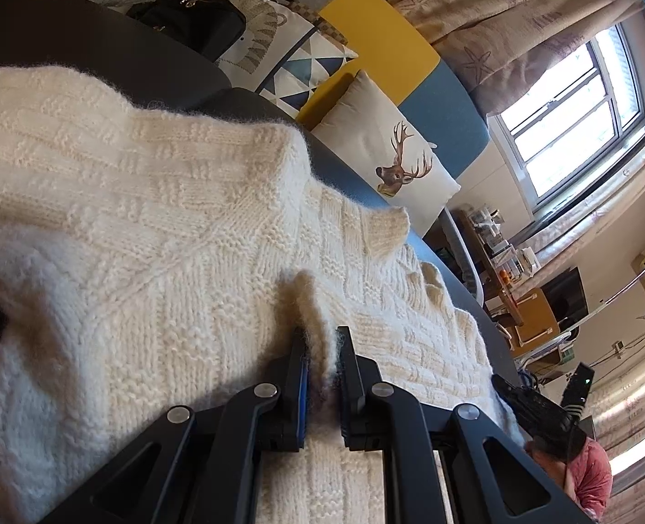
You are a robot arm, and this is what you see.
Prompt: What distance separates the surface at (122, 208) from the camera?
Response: 92 millimetres.

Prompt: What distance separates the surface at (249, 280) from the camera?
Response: 121 millimetres.

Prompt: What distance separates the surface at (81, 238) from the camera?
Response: 74 millimetres.

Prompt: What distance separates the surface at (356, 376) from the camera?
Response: 85 millimetres.

